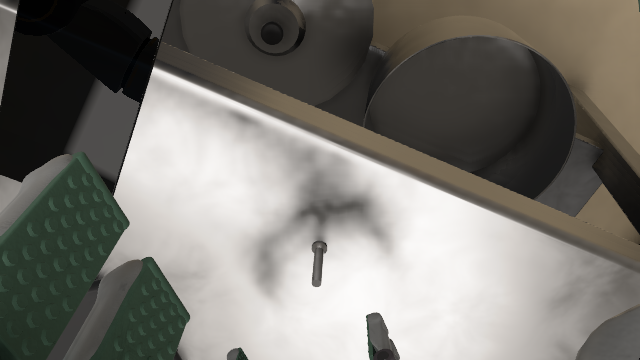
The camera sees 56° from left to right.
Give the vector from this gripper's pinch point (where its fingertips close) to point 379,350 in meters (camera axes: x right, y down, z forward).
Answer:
(0.034, 0.130, 0.320)

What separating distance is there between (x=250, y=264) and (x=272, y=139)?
0.425ft

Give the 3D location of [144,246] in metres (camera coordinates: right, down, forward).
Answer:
(-0.158, 0.060, 0.544)

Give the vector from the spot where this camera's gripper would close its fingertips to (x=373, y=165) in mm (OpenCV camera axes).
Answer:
(33, -9, 362)

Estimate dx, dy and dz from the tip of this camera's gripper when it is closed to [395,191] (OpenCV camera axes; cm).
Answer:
(5.2, 1.2, 37.3)

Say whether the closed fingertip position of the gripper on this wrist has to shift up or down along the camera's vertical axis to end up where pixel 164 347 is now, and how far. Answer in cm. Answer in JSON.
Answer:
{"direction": "down", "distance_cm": 4.1}

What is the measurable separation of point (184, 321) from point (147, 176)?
1.241ft

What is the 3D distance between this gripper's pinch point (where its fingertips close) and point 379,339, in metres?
0.356

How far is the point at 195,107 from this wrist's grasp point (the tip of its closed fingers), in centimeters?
36.5

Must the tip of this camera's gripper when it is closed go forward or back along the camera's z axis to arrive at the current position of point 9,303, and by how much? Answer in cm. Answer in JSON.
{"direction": "back", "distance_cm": 3.0}

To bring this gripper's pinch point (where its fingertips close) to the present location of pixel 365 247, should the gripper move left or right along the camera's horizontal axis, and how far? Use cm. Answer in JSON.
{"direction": "right", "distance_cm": 2.9}

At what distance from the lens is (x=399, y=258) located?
53.7cm

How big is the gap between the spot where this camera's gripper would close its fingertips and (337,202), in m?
0.382

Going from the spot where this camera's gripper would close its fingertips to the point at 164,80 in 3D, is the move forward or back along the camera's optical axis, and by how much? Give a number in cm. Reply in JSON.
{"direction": "forward", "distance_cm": 33.4}

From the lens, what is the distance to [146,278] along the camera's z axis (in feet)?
0.455

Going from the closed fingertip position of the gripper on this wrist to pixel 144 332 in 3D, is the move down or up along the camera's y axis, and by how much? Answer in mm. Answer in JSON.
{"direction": "down", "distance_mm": 36}

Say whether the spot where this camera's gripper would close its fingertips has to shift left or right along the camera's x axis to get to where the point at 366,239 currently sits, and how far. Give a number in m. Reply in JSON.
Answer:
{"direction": "right", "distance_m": 0.030}

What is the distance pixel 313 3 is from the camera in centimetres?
95.2

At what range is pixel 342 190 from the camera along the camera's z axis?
50.4cm

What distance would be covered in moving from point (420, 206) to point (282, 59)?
55.7 cm
